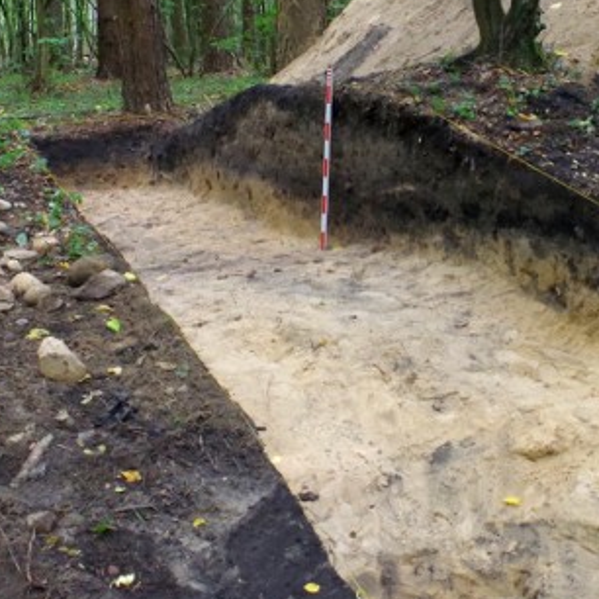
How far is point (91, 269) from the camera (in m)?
4.81
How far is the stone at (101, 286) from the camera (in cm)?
470.7
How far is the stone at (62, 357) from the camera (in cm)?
389.6
